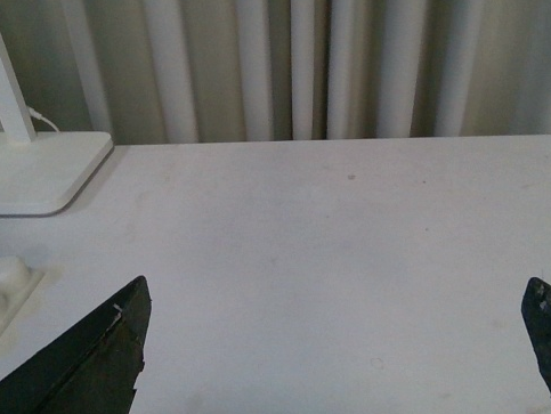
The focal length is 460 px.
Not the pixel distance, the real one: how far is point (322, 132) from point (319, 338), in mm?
346 millimeters
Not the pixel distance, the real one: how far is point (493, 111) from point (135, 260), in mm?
495 millimeters
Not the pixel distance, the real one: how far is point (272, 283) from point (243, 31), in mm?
324 millimeters
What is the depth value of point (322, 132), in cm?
59.8 centimeters
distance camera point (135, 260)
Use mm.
383 millimeters
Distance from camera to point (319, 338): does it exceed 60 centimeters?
no
